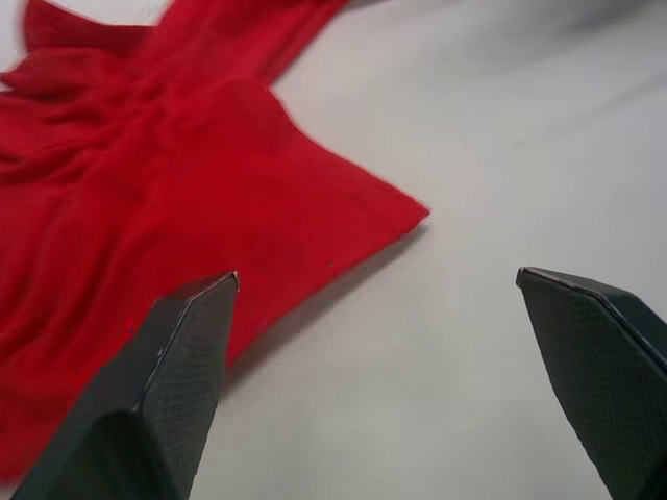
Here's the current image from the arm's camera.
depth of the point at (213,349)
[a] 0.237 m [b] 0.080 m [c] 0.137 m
b
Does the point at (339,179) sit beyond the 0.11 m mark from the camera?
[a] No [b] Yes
b
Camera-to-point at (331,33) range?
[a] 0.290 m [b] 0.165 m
a
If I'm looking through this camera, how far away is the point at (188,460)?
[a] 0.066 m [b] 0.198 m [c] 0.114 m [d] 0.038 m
a
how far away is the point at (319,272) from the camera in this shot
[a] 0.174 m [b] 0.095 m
a
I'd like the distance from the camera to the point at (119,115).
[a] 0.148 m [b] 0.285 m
b
